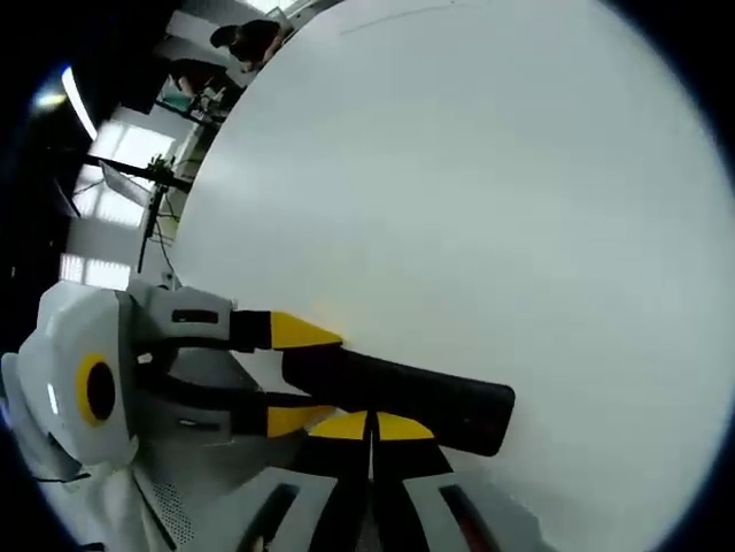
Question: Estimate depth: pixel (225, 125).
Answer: Somewhere near 47.4cm.

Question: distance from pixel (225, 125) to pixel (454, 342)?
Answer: It comes to 76.6cm.

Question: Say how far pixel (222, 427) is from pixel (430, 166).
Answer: Roughly 20.6cm in a straight line.

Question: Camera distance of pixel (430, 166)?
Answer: Roughly 13.9cm.

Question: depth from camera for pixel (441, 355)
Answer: Depth: 12.4cm.

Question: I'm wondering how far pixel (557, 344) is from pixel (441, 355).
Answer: 6.3cm or so.

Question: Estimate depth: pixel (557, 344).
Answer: Approximately 9.1cm.

